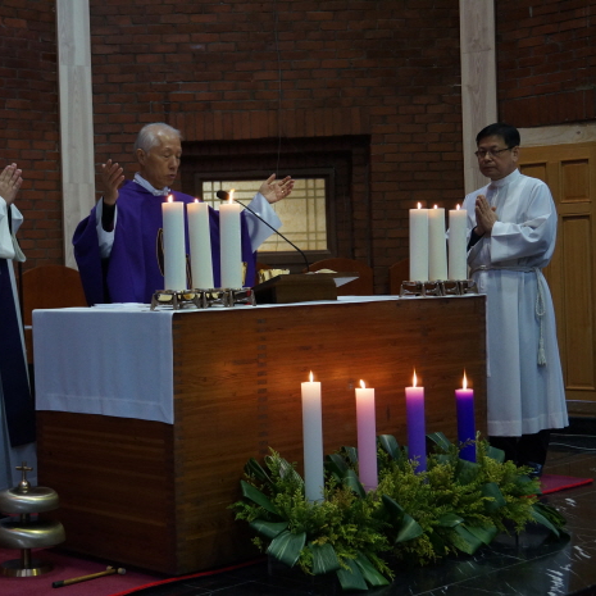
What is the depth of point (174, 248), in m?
4.160
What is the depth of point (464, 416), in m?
4.612
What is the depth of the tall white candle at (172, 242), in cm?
419.9
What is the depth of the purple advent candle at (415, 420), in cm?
441.3
